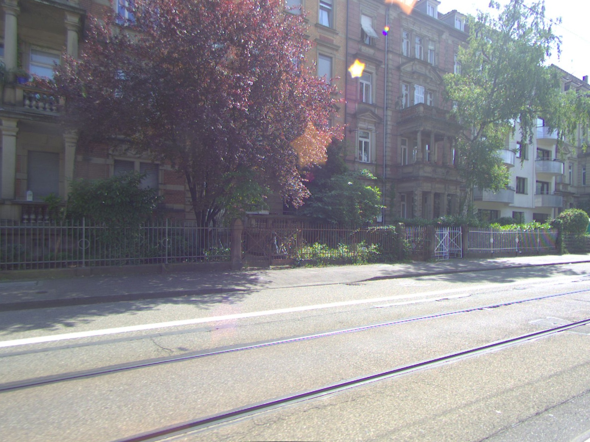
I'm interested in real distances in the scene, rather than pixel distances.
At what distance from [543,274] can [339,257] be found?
667cm

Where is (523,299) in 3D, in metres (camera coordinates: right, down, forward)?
(4.79, 1.59, 7.76)

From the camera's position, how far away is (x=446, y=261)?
51.1ft

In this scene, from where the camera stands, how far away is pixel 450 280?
1049 cm

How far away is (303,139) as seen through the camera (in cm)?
1081

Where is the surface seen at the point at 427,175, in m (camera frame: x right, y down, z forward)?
(8.16, -2.70, 22.63)

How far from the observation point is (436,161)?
23.4 metres

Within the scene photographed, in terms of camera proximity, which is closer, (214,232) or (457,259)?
(214,232)

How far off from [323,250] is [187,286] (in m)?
6.45

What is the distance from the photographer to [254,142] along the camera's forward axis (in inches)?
423

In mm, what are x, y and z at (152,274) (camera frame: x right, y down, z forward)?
(-3758, 1349, 9460)

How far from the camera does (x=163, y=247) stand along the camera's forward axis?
1033cm

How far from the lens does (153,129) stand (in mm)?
9897

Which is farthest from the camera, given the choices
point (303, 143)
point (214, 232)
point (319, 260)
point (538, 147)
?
point (538, 147)

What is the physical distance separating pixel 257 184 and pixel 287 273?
2701 mm

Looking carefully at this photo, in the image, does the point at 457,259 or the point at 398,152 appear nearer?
the point at 457,259

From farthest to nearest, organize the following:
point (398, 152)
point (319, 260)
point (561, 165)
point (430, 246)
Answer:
point (561, 165)
point (398, 152)
point (430, 246)
point (319, 260)

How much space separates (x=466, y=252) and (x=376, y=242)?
5.97 m

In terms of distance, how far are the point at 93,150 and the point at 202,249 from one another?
6778 millimetres

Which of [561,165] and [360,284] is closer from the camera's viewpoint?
[360,284]

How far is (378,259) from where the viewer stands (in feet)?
48.7

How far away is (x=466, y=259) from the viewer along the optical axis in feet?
54.2

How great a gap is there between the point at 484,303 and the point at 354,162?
1551 cm
